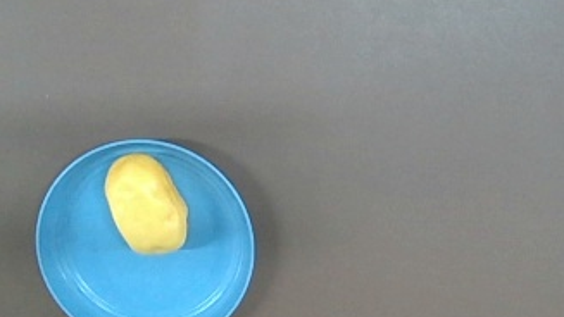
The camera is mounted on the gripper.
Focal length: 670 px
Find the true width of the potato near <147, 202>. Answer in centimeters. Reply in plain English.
The real width of the potato near <147, 202> is roughly 5.8 cm.
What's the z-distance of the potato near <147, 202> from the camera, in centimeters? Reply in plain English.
The potato near <147, 202> has a depth from the camera of 55.9 cm.
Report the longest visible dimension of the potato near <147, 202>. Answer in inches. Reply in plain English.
The estimated length of the potato near <147, 202> is 3.6 in.
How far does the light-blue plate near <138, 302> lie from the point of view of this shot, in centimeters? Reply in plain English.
The light-blue plate near <138, 302> sits 62.9 cm from the camera.
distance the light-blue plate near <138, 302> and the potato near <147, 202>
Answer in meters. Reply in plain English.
A straight line from the light-blue plate near <138, 302> to the potato near <147, 202> would be 0.122 m long.
